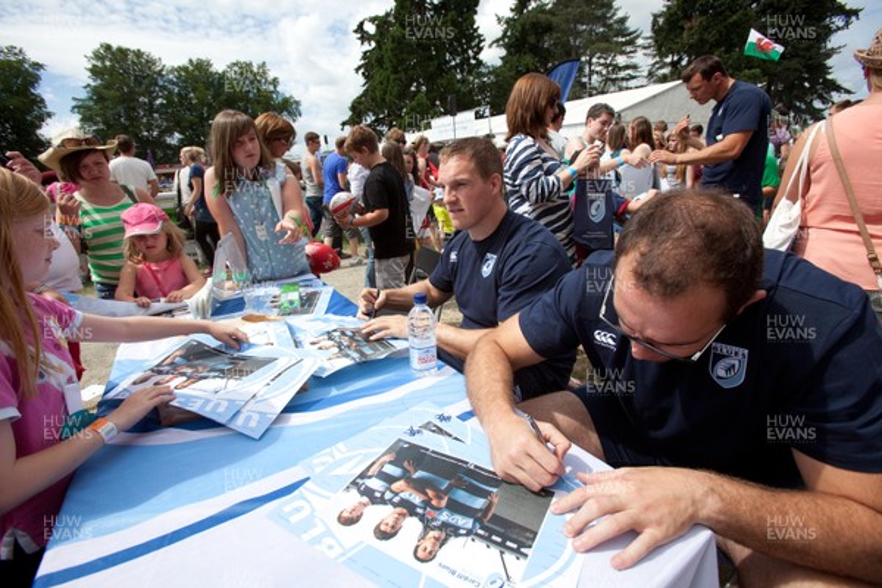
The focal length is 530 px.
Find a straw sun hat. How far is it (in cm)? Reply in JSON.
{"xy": [72, 146], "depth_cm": 216.1}
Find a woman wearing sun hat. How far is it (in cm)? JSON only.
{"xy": [93, 203], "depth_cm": 228.6}
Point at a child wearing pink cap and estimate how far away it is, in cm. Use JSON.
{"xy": [155, 259], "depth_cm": 219.4}
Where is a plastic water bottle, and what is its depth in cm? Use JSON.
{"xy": [422, 337], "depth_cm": 143.4}
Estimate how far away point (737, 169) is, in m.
2.51
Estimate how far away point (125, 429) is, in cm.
116.2
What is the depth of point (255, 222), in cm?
222.5
